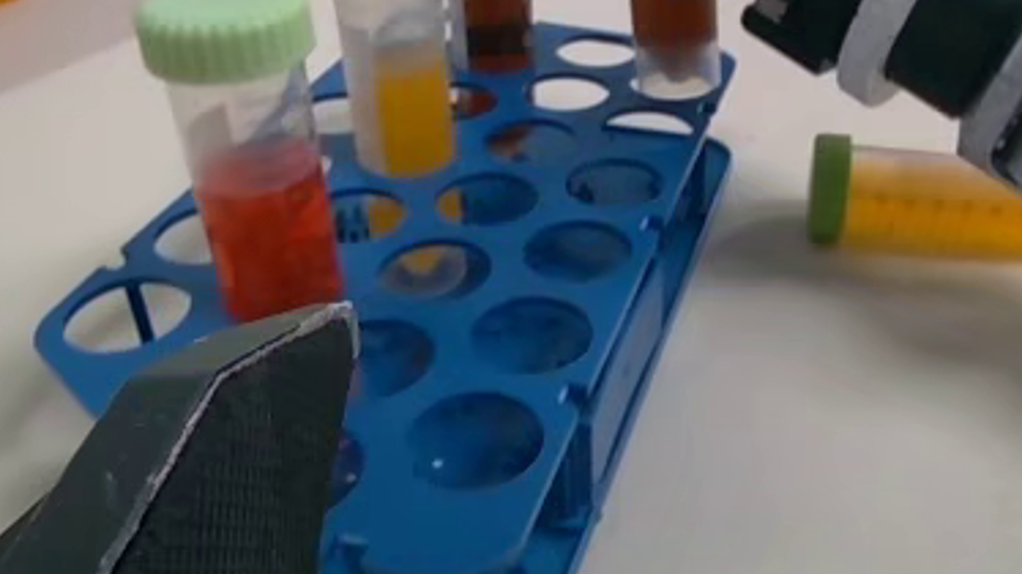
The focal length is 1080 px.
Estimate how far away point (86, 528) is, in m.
0.062
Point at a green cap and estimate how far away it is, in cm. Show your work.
Position in the image: (233, 25)
Edge pixels: (136, 38), (310, 17)
Size in the image = √((310 - 136)² + (38 - 17)²) = 175 px
Real size ≈ 3.3 cm
Depth = focal length × real size / size in the image = 1080 × 3.3 / 175 = 20.4 cm
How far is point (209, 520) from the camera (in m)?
0.070
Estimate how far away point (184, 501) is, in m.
0.068
